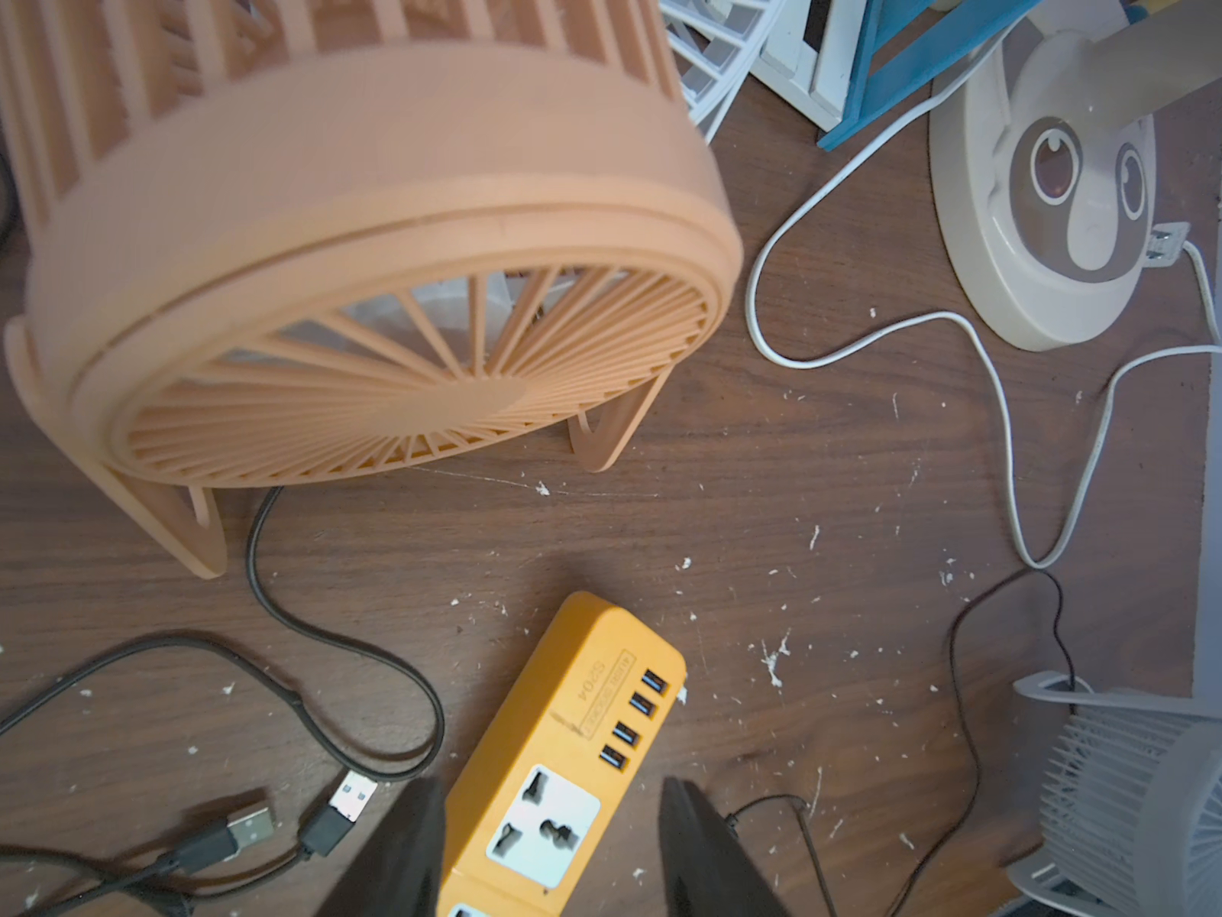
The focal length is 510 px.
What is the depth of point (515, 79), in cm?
6.3
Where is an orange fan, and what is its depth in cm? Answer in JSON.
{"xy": [367, 238], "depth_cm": 6.0}
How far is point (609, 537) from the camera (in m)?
0.238
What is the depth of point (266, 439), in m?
0.102
